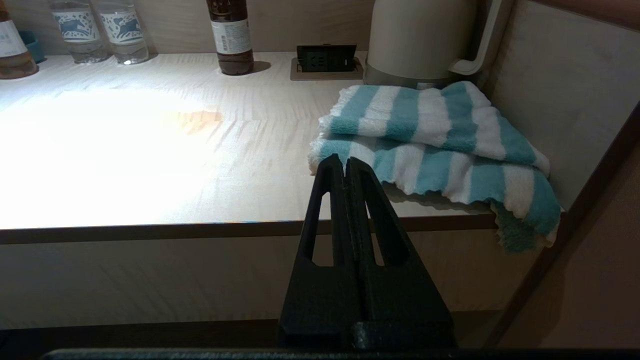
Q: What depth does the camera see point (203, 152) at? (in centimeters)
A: 40.7 cm
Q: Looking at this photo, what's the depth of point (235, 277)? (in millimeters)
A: 358 mm
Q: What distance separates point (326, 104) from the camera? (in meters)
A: 0.515 m
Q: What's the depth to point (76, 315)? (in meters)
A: 0.383 m
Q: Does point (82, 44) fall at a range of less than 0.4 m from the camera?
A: no
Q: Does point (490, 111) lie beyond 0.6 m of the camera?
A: no
